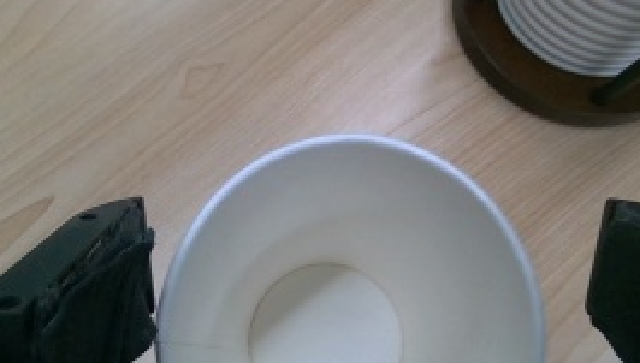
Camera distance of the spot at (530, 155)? approx. 8.2 in
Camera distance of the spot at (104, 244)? approx. 3.0 in
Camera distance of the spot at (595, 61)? approx. 7.8 in
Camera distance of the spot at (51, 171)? approx. 7.8 in
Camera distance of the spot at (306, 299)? approx. 6.9 in
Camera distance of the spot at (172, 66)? approx. 8.5 in
